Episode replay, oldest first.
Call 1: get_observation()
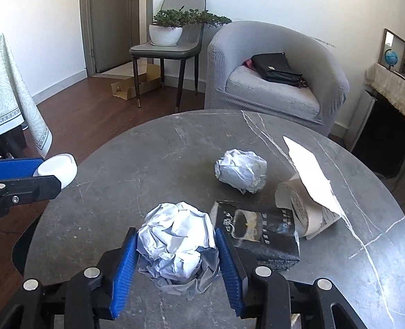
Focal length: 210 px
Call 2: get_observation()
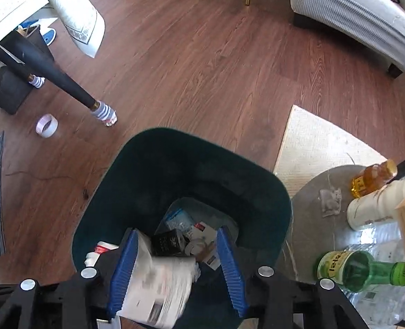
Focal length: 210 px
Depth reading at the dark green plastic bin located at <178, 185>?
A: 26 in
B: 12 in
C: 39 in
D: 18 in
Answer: D: 18 in
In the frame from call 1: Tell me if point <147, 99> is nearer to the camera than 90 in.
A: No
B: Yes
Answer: B: Yes
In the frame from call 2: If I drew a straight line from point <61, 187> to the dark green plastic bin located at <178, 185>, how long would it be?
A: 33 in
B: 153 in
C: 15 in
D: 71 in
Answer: C: 15 in
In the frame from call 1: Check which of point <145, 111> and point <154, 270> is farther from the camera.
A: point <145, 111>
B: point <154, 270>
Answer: A: point <145, 111>
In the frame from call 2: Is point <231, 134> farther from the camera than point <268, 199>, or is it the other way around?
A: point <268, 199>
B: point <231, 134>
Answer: B: point <231, 134>
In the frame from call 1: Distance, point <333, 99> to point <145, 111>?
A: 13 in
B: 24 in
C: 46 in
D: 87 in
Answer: C: 46 in
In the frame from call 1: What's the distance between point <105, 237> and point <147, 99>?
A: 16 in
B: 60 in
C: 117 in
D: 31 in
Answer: B: 60 in
